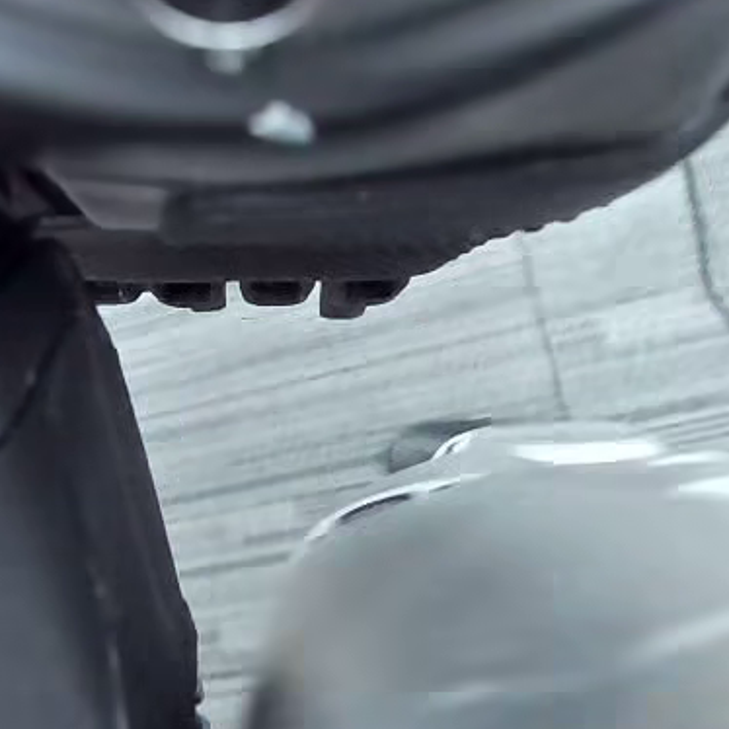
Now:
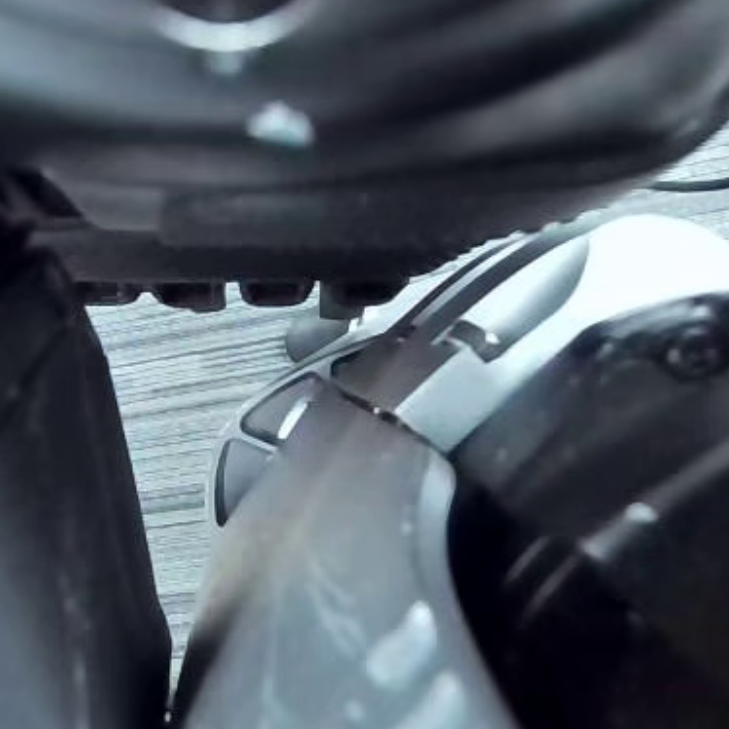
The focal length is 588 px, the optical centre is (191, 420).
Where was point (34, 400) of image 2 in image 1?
on the gripper
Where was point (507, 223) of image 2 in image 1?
on the gripper
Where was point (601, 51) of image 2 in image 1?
on the gripper
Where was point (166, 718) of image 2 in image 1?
on the gripper
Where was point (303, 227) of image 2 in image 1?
on the gripper
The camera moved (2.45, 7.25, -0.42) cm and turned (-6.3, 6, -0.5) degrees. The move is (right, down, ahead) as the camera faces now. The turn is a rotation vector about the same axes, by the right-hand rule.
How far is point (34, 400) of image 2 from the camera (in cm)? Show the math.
Match in image 1: it moves with the camera, so can't triangulate
Estimated depth ≈ 5.6 cm
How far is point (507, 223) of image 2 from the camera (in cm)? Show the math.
Match in image 1: it moves with the camera, so can't triangulate
Estimated depth ≈ 6.5 cm
